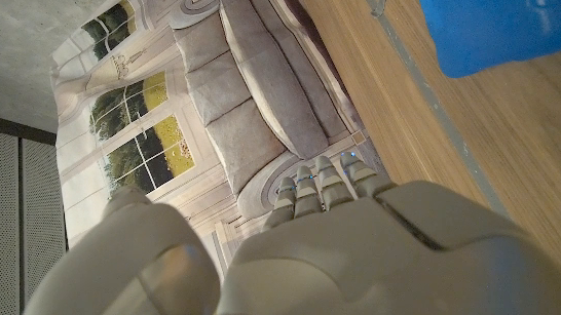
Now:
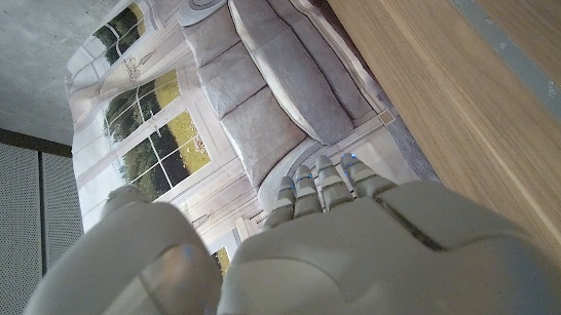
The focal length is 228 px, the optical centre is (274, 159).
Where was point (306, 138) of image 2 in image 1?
[285, 151]
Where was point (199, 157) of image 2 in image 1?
[184, 161]
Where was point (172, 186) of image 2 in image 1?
[155, 187]
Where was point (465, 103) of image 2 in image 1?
[415, 141]
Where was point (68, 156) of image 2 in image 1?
[50, 144]
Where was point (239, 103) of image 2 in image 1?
[225, 112]
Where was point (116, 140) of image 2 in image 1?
[102, 137]
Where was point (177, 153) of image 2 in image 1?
[162, 155]
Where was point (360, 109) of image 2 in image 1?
[335, 128]
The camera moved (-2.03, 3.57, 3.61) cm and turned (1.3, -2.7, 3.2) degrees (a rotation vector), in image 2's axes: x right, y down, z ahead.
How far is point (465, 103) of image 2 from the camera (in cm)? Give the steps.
Match in image 1: (415, 141)
Lens distortion: small
Corrected for the turn = (415, 141) rotated by (-1.3, 2.7, -3.2) degrees = (429, 137)
Parallax in x = 429 − 465 = -36 px
Pixels from centre = 429 − 274 = 155 px
Depth = (focal length × move right − pixels from centre × move ahead) / parallax = (228 × (-2.03) − 155 × 3.61) / (-36) = (-462.84 − 559.55) / (-36) = -1022.39 / (-36) = 28.4 cm
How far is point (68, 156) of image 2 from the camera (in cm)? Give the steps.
Match in image 1: (50, 144)
Lens distortion: small
Corrected for the turn = (50, 144) rotated by (-1.3, 2.7, -3.2) degrees = (70, 161)
Parallax in y = 161 − 156 = 5 px, too small to triangulate
Estimated depth ≈ 138.1 cm
